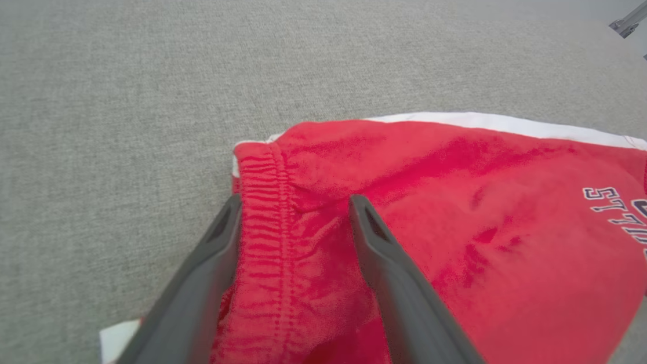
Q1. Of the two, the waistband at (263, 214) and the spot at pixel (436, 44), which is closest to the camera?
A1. the waistband at (263, 214)

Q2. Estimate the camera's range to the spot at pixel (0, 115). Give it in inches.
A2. around 4.7 in

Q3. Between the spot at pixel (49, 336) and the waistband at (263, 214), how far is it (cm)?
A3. around 8.8 cm

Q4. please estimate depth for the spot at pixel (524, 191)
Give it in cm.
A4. around 16.5 cm

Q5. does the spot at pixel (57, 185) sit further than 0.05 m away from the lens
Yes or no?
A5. yes

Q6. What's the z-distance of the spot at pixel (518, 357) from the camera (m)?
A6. around 0.112 m

